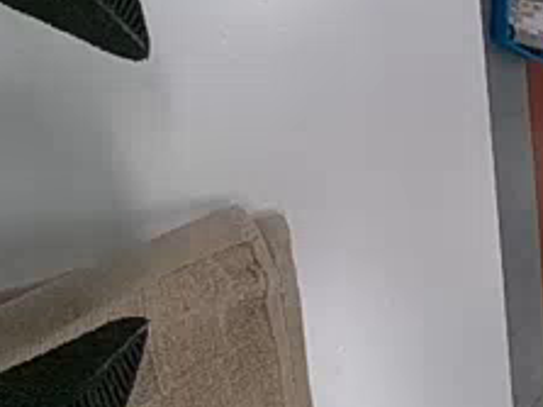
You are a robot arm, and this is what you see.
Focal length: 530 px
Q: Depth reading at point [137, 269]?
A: Roughly 9.0 inches
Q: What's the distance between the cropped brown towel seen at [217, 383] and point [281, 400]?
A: Roughly 1.5 inches
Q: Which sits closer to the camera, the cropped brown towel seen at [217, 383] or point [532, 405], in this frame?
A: The cropped brown towel seen at [217, 383]
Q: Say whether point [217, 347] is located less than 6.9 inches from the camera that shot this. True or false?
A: False
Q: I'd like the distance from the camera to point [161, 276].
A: Roughly 9.2 inches
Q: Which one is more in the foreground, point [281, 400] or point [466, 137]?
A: Point [281, 400]
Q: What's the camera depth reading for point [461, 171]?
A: Roughly 13.8 inches
